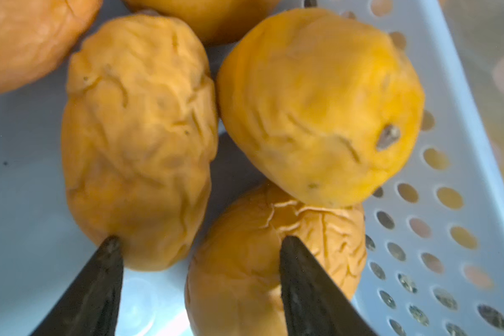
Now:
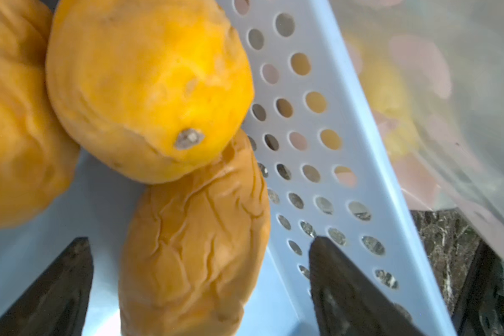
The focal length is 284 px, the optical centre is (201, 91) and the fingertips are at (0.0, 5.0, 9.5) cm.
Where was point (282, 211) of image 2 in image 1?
[386, 288]
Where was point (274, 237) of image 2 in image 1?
[368, 304]
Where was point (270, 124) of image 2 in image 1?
[386, 202]
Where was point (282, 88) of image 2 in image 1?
[409, 175]
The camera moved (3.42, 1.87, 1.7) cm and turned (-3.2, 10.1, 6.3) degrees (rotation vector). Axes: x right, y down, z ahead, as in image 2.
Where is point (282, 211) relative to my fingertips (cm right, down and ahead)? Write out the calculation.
In image 1: (386, 288)
Lens distortion: small
Corrected for the turn = (386, 288) rotated by (3.2, -10.1, -6.3) degrees = (333, 233)
Parallax in x = 333 - 282 = 51 px
Pixels from centre = 333 - 201 = 132 px
Depth = (focal length * move right - pixels from centre * move ahead) / parallax = (284 * 3.42 - 132 * 1.7) / 51 = (971.28 - 224.4) / 51 = 746.88 / 51 = 14.6 cm
Right of the camera ≈ 4.2 cm
Down from the camera ≈ 5.8 cm
From the fingertips = (right, down, depth) - fingertips = (4.2, 5.8, 14.6) - (0.0, 5.0, 9.5) = (4.2, 0.8, 5.1) cm
Between the fingers? no
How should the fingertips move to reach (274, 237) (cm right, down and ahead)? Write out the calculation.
In image 1: (368, 304)
Lens distortion: small
Corrected for the turn = (368, 304) rotated by (3.2, -10.1, -6.3) degrees = (320, 249)
Parallax in x = 320 - 274 = 46 px
Pixels from centre = 320 - 201 = 119 px
Depth = (focal length * move right - pixels from centre * move ahead) / parallax = (284 * 3.42 - 119 * 1.7) / 46 = (971.28 - 202.3) / 46 = 768.98 / 46 = 16.7 cm
Right of the camera ≈ 4.3 cm
Down from the camera ≈ 8.0 cm
From the fingertips = (right, down, depth) - fingertips = (4.3, 8.0, 16.7) - (0.0, 5.0, 9.5) = (4.3, 3.0, 7.2) cm
Between the fingers? no
